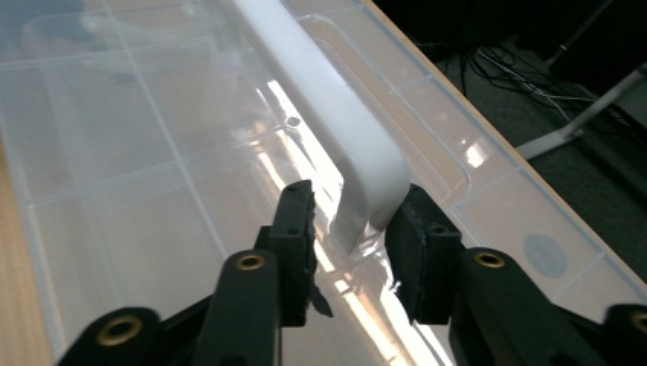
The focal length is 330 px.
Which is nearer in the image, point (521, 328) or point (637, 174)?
point (521, 328)

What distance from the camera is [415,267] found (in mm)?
77

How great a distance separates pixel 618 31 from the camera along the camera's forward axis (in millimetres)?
1491

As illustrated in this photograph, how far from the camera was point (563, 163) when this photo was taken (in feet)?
4.668

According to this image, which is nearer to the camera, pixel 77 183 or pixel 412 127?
pixel 77 183

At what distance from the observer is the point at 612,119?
5.316 ft

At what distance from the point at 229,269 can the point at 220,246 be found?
221 mm

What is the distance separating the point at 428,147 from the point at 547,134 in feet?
4.538

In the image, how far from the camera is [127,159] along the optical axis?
292mm

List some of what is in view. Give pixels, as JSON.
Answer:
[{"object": "white handle", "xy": [336, 130]}]

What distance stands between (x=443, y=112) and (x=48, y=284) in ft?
1.433

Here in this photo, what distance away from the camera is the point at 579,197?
1.339 m

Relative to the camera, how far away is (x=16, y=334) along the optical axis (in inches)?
8.79

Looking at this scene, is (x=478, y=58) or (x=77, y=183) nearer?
(x=77, y=183)

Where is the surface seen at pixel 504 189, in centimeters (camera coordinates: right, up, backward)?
(21.0, -0.8, -38.2)

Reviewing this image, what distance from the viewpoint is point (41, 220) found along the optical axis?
0.261m

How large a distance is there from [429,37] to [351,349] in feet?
5.241

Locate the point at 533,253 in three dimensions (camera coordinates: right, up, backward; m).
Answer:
(0.219, -0.074, -0.343)
